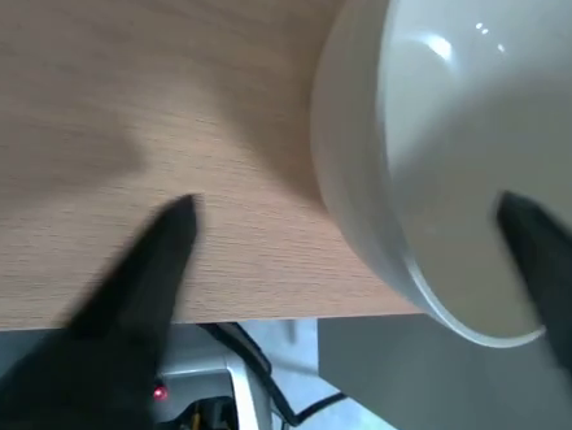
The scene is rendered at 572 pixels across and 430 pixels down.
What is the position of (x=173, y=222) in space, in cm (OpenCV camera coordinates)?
(-2.9, 0.2, 11.3)

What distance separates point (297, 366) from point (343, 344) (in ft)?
0.531

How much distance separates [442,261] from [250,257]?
0.266ft

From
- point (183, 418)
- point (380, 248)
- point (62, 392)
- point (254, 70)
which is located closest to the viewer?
point (62, 392)

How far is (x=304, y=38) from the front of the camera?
171 mm

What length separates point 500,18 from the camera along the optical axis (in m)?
0.180

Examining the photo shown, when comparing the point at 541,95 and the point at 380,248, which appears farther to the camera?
the point at 541,95

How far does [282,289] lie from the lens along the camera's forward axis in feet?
0.582

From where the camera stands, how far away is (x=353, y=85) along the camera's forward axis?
0.115m

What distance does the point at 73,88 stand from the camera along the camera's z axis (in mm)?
132

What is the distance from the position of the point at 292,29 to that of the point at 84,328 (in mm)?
133

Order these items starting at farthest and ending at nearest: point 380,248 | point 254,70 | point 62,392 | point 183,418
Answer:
point 183,418 > point 254,70 > point 380,248 > point 62,392

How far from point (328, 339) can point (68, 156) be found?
3.560ft

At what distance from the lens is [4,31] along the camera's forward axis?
12.2 cm

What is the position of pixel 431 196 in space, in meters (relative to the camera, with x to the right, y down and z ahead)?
(0.068, -0.009, 0.194)

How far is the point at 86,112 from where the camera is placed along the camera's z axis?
5.30 inches

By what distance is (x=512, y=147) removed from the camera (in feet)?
0.629

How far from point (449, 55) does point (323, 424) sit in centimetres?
113.7

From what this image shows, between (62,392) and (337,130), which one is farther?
(337,130)

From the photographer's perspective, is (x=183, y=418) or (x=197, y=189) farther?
(x=183, y=418)

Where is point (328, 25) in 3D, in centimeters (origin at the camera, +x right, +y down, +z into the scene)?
(1.8, -7.8, 17.6)

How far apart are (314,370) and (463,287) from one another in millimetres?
1114

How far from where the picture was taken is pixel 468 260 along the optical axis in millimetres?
175
